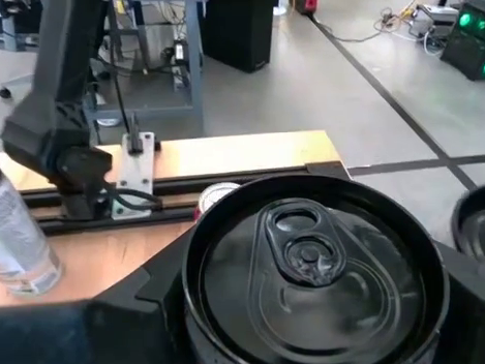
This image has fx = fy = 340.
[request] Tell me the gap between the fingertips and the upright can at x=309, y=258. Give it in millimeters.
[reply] approx 27 millimeters
